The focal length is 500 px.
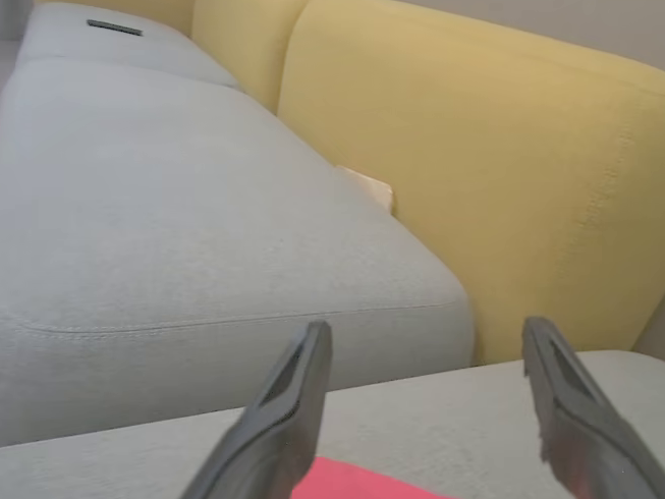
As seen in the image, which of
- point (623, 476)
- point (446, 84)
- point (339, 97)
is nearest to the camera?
point (623, 476)

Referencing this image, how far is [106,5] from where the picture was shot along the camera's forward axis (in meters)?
2.399

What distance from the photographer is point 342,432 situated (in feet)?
1.098

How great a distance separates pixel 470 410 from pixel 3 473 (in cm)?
29.6

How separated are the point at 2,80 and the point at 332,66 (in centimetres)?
175.6

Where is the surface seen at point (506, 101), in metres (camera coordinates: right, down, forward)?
(0.248, -0.212, 0.697)

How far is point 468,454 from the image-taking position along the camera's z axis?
0.323 metres

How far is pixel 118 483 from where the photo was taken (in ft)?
0.907

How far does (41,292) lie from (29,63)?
982 millimetres

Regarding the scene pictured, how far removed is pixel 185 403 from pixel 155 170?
0.350 metres

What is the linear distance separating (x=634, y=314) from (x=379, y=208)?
1.477 feet

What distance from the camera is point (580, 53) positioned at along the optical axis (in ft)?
2.218

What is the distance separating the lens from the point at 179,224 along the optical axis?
59.2cm

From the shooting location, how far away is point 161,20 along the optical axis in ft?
8.093

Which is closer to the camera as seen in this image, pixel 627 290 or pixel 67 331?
pixel 67 331

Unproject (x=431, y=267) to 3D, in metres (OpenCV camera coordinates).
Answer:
(0.139, 0.025, 0.690)

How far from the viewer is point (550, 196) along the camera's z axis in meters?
0.615

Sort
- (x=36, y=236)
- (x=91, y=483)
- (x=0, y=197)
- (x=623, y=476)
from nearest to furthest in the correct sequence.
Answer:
(x=623, y=476) → (x=91, y=483) → (x=36, y=236) → (x=0, y=197)

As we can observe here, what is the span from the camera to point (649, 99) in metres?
0.554

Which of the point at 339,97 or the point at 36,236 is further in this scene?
the point at 339,97

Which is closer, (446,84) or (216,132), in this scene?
(446,84)

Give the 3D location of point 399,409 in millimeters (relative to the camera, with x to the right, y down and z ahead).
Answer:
(51, 122, 367)

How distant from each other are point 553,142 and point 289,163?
18.11 inches
